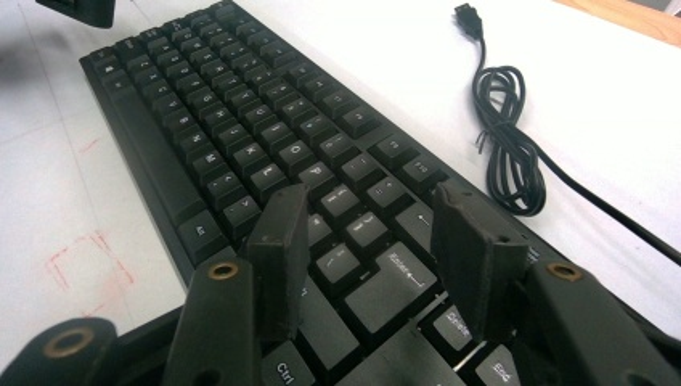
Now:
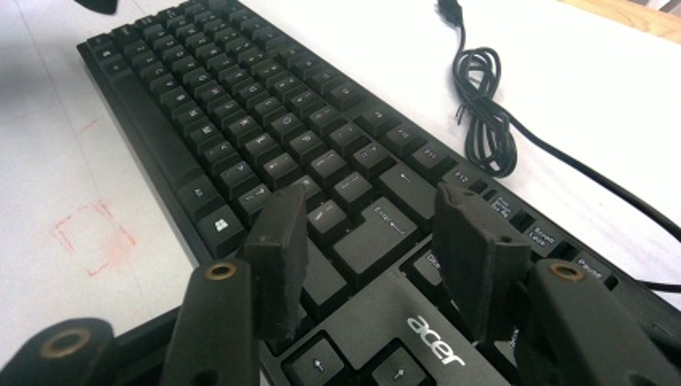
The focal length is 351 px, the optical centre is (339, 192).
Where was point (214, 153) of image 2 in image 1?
[217, 186]
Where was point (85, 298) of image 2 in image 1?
hidden
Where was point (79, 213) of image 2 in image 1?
[76, 245]
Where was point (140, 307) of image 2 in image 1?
hidden
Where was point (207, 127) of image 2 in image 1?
[212, 155]
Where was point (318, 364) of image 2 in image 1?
out of view
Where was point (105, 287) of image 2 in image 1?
hidden
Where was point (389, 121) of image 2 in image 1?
[406, 152]
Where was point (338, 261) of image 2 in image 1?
[350, 317]
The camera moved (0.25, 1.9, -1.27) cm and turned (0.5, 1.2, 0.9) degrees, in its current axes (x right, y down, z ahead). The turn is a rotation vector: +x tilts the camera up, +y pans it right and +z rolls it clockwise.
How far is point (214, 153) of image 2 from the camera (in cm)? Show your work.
Same point in image 1: (217, 186)
Lens distortion: small
With the camera's turn undone = (217, 186) rotated by (-0.5, -1.2, -0.9) degrees = (209, 191)
Shift in y = 191 - 153 = 38 px
Pixels from centre = 191 - 192 = -1 px
Depth = (focal length * move down - pixels from centre * move ahead) / shift = (351 * 1.9 - (-1) * (-1.27)) / 38 = (666.9 - 1.27) / 38 = 665.63 / 38 = 17.5 cm
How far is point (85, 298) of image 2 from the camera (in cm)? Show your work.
Same point in image 1: hidden, so can't triangulate
Estimated depth ≈ 15.5 cm
